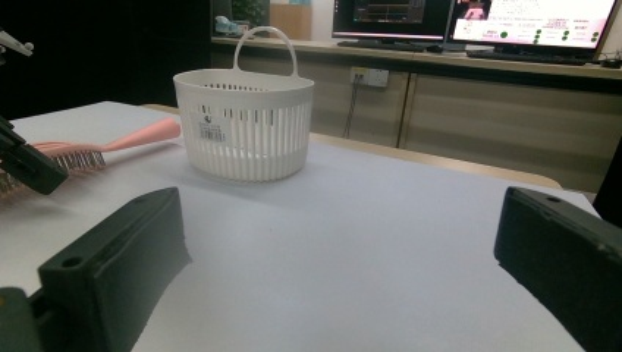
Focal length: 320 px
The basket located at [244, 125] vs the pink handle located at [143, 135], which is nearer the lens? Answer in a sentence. The nearer one is the basket.
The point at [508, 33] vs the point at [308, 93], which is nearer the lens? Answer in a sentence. The nearer one is the point at [308, 93].
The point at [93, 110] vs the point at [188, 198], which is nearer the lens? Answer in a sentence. The nearer one is the point at [188, 198].
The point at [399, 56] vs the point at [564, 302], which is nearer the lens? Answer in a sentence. The nearer one is the point at [564, 302].
